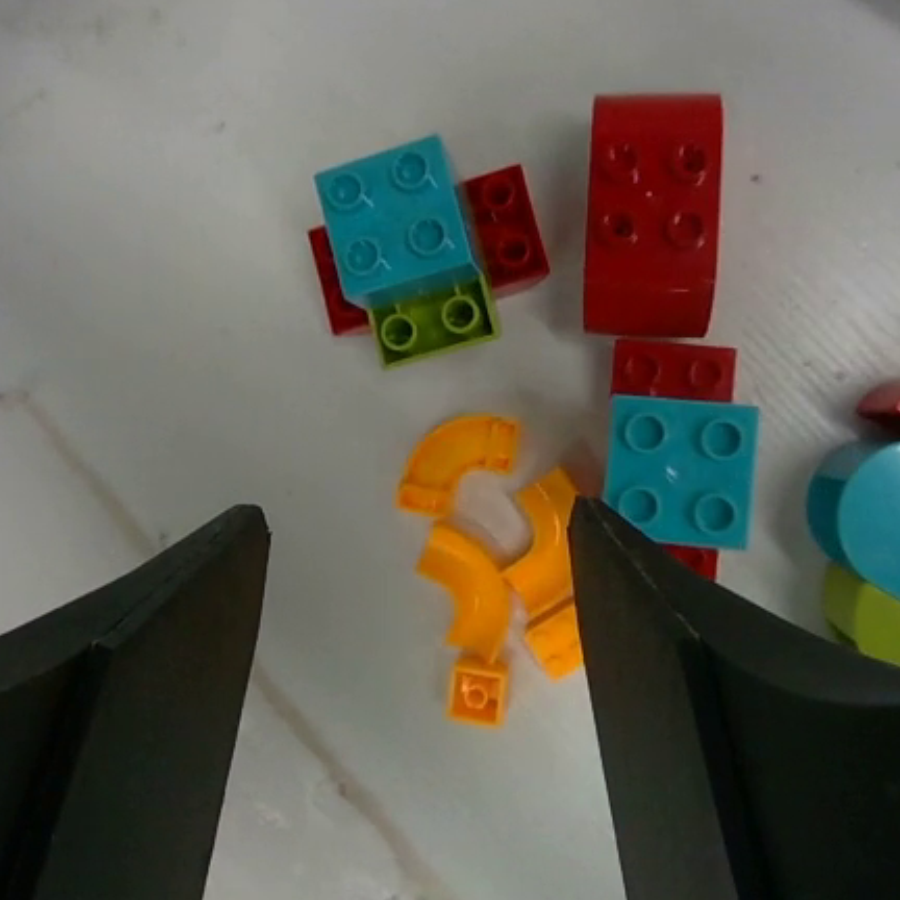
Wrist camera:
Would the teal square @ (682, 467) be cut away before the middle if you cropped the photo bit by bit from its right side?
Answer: yes
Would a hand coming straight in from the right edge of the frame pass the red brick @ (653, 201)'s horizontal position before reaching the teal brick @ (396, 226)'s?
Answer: yes
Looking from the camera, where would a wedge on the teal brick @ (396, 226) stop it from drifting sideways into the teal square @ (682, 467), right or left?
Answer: right
